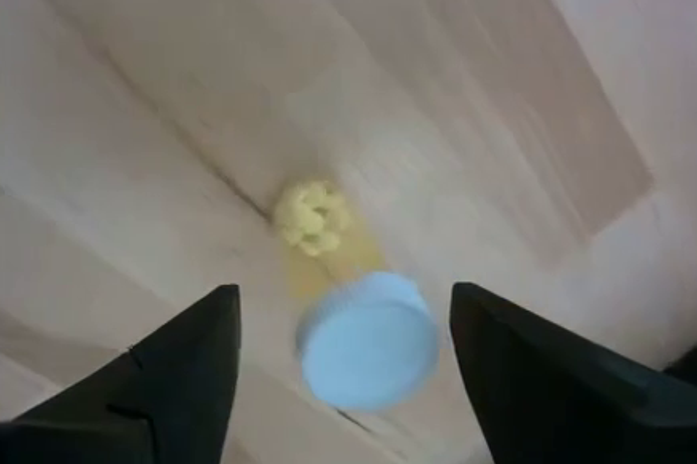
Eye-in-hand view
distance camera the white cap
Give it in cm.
~9.2 cm

